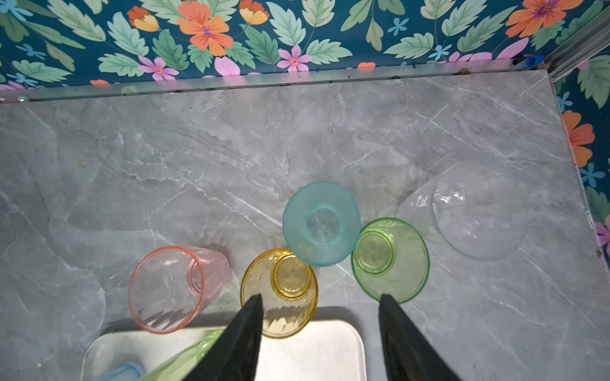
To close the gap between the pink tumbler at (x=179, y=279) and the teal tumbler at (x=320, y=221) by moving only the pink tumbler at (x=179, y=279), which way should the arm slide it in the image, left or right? right
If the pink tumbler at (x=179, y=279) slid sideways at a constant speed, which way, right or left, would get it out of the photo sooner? left
